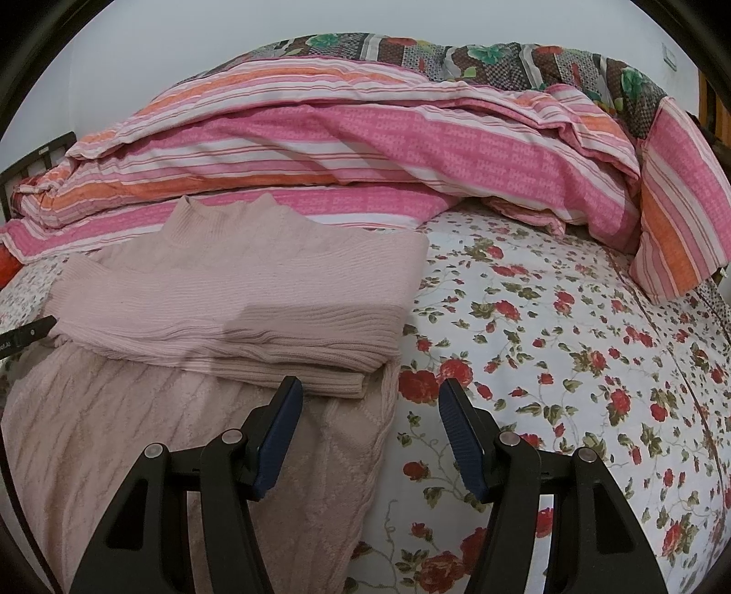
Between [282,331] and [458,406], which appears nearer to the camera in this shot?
[458,406]

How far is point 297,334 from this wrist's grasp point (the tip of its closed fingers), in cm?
4.5

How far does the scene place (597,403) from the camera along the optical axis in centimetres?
11.8

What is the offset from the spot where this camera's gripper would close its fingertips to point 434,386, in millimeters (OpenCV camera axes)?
(31, 2, 8)

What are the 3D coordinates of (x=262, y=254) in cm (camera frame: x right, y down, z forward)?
(-9.0, -4.7, 21.7)

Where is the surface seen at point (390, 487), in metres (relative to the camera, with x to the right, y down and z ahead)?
(0.007, 0.069, 0.094)

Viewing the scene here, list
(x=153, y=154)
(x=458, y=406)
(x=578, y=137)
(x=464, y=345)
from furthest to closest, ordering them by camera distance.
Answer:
(x=153, y=154) → (x=578, y=137) → (x=464, y=345) → (x=458, y=406)

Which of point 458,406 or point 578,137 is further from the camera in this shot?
point 578,137

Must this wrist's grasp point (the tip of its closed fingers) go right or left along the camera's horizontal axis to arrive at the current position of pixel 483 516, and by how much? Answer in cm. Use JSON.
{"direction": "right", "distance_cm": 4.2}

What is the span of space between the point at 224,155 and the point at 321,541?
0.39 m

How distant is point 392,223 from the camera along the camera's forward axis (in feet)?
0.94

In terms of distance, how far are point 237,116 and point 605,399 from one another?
1.485ft

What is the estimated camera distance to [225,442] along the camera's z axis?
6.7cm

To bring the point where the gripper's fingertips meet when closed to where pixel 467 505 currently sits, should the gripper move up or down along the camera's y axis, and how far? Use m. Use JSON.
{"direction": "down", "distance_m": 0.039}

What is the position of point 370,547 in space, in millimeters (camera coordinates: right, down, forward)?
(0, 83, 73)

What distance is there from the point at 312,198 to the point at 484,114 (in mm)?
235

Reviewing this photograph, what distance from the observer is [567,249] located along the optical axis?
0.29 meters

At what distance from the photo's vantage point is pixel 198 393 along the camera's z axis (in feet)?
0.38

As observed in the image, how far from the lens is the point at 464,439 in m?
0.08

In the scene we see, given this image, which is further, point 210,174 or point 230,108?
point 210,174

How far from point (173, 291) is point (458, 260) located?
23.5 centimetres

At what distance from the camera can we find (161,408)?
0.11m

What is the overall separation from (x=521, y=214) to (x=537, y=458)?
335 millimetres

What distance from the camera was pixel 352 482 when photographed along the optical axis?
0.302ft

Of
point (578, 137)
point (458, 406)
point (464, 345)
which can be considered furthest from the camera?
point (578, 137)

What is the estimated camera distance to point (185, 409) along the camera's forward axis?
0.11 meters

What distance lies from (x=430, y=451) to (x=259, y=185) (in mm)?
360
